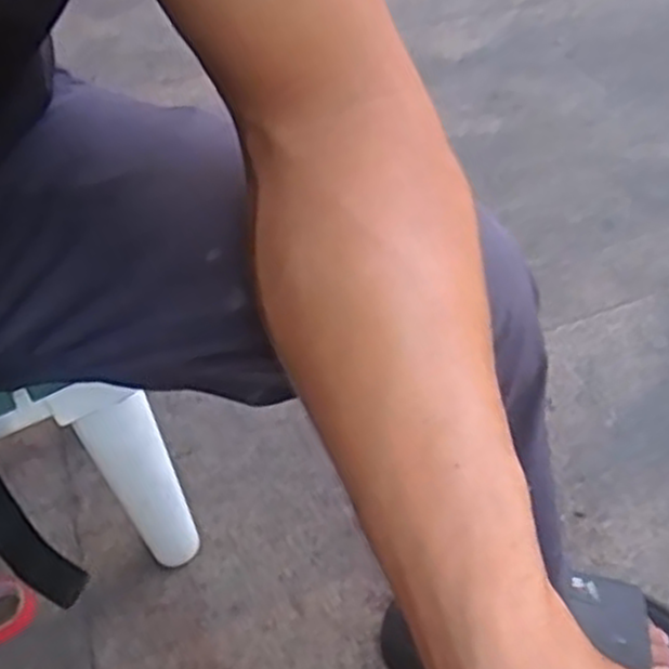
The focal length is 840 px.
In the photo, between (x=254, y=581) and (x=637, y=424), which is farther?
(x=637, y=424)

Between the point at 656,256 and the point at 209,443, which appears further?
the point at 656,256

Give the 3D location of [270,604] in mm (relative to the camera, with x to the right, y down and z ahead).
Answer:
(-55, 238, 753)

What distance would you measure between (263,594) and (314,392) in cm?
51.3

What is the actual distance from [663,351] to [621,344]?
1.82 inches

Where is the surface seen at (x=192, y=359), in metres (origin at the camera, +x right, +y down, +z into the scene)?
(-0.068, 0.012, 0.424)

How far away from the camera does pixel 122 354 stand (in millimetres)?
444

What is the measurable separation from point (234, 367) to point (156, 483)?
324mm

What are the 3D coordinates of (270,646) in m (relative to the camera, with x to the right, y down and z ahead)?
(-0.053, 0.266, 0.728)

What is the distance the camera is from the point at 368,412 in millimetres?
279

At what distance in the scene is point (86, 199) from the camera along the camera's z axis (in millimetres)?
443

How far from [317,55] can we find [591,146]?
990 millimetres

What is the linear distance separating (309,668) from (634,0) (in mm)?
1350

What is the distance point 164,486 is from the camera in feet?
2.34

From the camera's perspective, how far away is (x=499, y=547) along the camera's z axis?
252 mm

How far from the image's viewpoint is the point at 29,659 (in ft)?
2.45

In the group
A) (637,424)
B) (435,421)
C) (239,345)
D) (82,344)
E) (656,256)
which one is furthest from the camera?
(656,256)

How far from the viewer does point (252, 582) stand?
0.77m

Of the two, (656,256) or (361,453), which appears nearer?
(361,453)

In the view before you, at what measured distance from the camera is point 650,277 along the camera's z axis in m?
0.98

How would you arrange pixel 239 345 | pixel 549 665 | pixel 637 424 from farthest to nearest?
pixel 637 424 → pixel 239 345 → pixel 549 665

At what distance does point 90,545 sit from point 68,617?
0.07 meters

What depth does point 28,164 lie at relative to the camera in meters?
0.47
